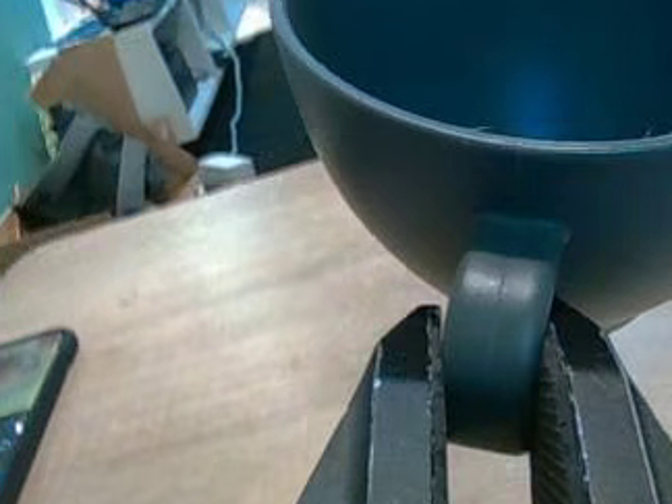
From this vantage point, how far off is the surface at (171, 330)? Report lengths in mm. 422 millimeters, roughly.
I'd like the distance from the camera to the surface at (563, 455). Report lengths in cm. I'd estimate 7.8 centimeters.
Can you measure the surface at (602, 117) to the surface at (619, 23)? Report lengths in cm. That's roughly 1.9 centimeters.
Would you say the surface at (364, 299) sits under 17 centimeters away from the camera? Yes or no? No
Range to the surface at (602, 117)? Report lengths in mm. Close to 167 millimeters.
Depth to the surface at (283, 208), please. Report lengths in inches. Approximately 19.6 inches.
